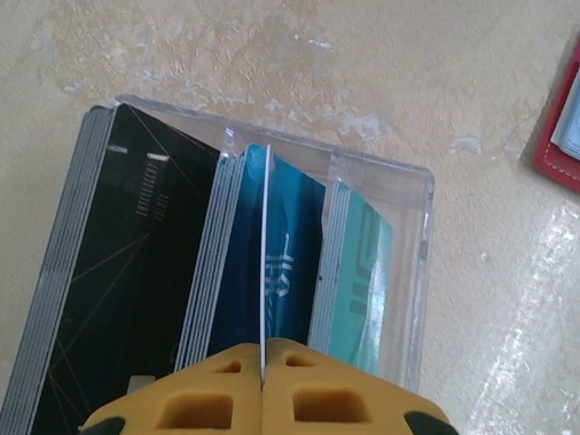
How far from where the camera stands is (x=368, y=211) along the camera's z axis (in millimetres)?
150

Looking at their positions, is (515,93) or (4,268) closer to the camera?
(4,268)

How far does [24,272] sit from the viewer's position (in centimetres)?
17.3

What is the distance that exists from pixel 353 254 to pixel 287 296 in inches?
1.21

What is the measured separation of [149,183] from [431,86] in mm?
141

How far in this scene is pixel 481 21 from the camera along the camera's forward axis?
0.211 meters

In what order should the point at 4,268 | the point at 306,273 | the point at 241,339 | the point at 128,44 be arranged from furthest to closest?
the point at 128,44 → the point at 4,268 → the point at 306,273 → the point at 241,339

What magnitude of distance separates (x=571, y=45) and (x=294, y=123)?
13.7cm

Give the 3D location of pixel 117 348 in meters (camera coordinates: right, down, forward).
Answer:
(-0.045, 0.034, 0.114)

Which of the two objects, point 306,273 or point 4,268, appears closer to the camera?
point 306,273

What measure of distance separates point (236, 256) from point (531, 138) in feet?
0.521

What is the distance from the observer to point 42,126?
0.603 ft

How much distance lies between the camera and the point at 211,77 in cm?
19.5

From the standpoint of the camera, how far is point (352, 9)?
0.207 m

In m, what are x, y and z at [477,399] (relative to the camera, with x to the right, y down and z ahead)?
(0.072, 0.070, 0.180)

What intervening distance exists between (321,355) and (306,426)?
0.077ft

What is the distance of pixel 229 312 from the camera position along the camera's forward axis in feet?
0.344

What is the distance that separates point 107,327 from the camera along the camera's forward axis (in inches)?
4.41

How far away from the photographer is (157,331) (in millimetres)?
120

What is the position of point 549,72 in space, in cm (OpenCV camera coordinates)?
(11.9, -6.6, 20.9)

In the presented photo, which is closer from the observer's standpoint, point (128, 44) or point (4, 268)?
point (4, 268)

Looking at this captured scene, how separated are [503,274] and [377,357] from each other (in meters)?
0.065

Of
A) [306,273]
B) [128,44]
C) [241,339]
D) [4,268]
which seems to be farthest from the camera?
[128,44]
